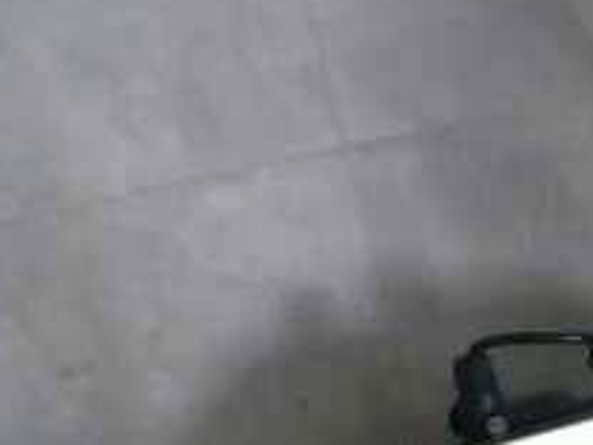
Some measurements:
1. How far into the scene is the point at (417,121), counting from the camera in centimetres? Number only.
81.1
2. Can you estimate how far the point at (7,206) is from the point at (215,52) in centimetres? Number only.
22.4
3. Could you tell me how far apart the point at (417,121) and the point at (220,183) really are in centimetres? Number only.
17.9
